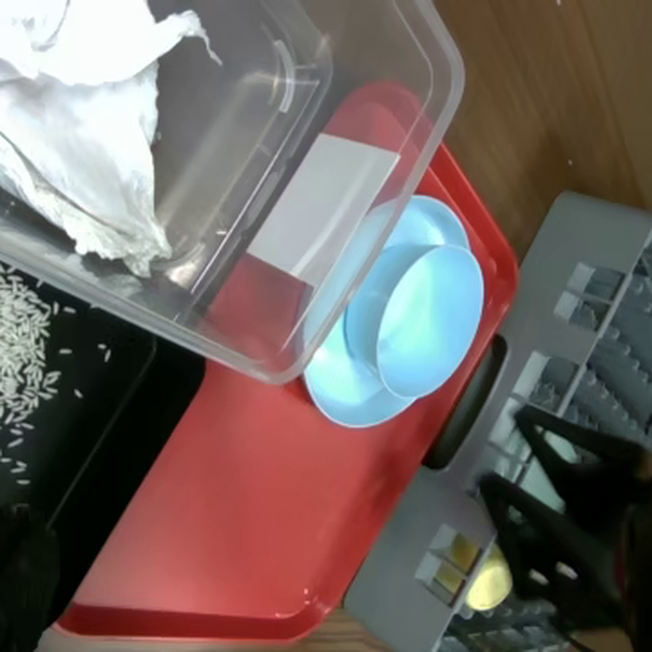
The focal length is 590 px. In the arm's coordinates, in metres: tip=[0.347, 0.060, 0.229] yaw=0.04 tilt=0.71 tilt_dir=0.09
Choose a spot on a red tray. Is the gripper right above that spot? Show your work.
Red tray: at (256, 515)
Where the gripper would land: (51, 291)
Error right in the picture ≈ 0.135 m
Error up in the picture ≈ -0.244 m
Picture right, in the arm's axes = (cos(yaw), sin(yaw)) = (cos(0.04), sin(0.04)) = (0.999, 0.040)
Picture up, in the arm's axes = (-sin(yaw), cos(yaw)) = (-0.040, 0.999)
Move = error right · picture right + error up · picture up = 0.135 · (0.999, 0.040) + (-0.244) · (-0.040, 0.999) = (0.145, -0.238) m
New position = tip + move = (0.347, 0.060) + (0.145, -0.238) = (0.492, -0.178) m
Length of the move = √(0.145² + (-0.238)²) = 0.279 m
Lined up (within 0.02 m)? 0.279 ≥ 0.02, so no
